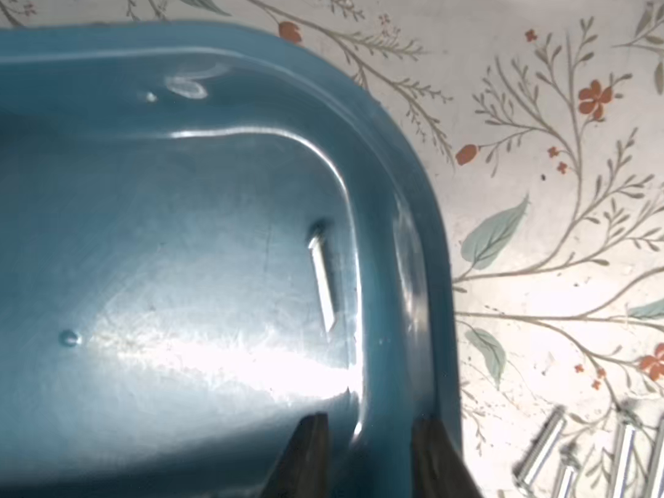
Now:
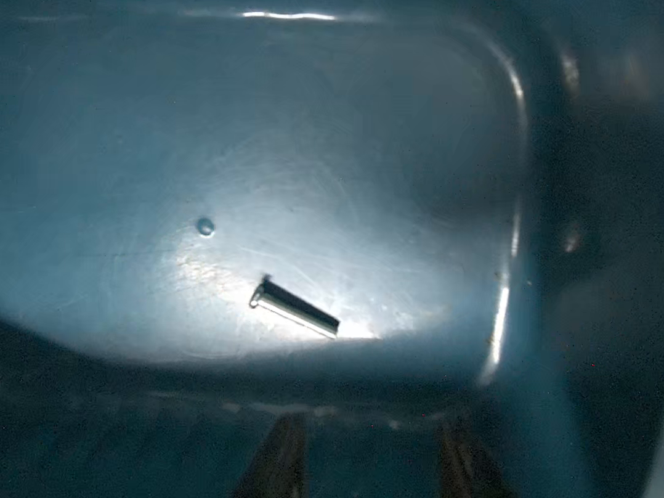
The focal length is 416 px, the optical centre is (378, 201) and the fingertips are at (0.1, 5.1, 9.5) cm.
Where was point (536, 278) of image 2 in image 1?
[386, 338]
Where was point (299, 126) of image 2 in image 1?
[148, 230]
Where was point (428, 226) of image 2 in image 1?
[285, 304]
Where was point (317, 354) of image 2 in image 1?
[199, 442]
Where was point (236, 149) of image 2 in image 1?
[90, 260]
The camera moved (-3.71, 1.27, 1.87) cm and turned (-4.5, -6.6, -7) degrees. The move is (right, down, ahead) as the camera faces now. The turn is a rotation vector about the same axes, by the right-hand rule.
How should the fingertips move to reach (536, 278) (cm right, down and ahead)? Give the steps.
Match in image 1: (386, 338)
Lens distortion: small
With the camera's turn undone = (386, 338) rotated by (4.5, 6.6, 7) degrees = (419, 306)
Disparity in x = 419 - 536 = -117 px
Pixels from centre = 419 - 378 = 41 px
Depth = (focal length × move right - pixels from centre × move ahead) / disparity = (416 × (-3.71) - 41 × 1.87) / (-117) = (-1543.36 - 76.67) / (-117) = -1620.03 / (-117) = 13.8 cm
Right of the camera ≈ 5.3 cm
Down from the camera ≈ 2.4 cm
From the fingertips = (right, down, depth) - fingertips = (5.3, 2.4, 13.8) - (0.1, 5.1, 9.5) = (5.2, -2.7, 4.3) cm
Between the fingers? no
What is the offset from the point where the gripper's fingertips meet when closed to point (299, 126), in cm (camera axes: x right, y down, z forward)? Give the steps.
Match in image 1: (148, 230)
Lens distortion: small
With the camera's turn undone = (148, 230) rotated by (4.5, 6.6, 7) degrees = (207, 173)
Disparity in x = 207 - 299 = -92 px
Pixels from centre = 207 - 378 = -171 px
Depth = (focal length × move right - pixels from centre × move ahead) / disparity = (416 × (-3.71) - (-171) × 1.87) / (-92) = (-1543.36 - (-319.77)) / (-92) = -1223.59 / (-92) = 13.3 cm
Right of the camera = (x - centre x) × depth / focal length = (299 - 378) × 13.3 / 416 = -2.5 cm
Down from the camera = (y - centre y) × depth / focal length = (126 - 201) × 13.3 / 416 = -2.4 cm
From the fingertips = (right, down, depth) - fingertips = (-2.5, -2.4, 13.3) - (0.1, 5.1, 9.5) = (-2.6, -7.5, 3.8) cm
Between the fingers? no
